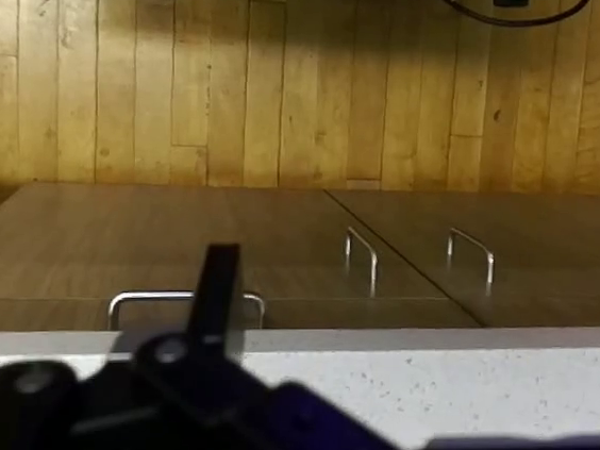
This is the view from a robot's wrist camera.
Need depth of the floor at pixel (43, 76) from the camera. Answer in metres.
It's roughly 1.187 metres from the lens.
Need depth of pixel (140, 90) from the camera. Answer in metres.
It's roughly 1.217 metres from the lens.
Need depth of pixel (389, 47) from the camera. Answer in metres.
It's roughly 1.276 metres from the lens.
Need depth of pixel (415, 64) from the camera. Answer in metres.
It's roughly 1.288 metres from the lens.
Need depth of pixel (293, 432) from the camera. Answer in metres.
It's roughly 0.091 metres from the lens.
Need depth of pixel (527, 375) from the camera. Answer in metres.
It's roughly 0.445 metres from the lens.
